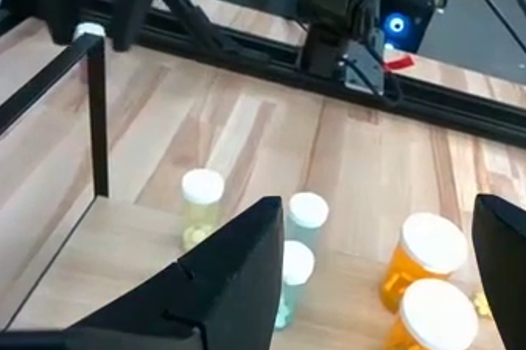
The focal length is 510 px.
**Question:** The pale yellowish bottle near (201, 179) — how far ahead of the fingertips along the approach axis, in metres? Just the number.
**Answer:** 0.200

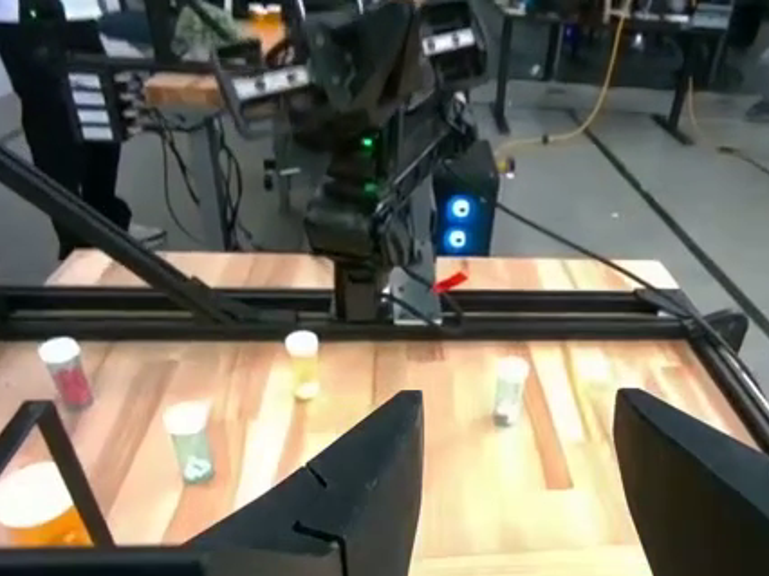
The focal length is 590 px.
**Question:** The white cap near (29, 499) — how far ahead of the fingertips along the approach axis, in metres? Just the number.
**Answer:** 0.195

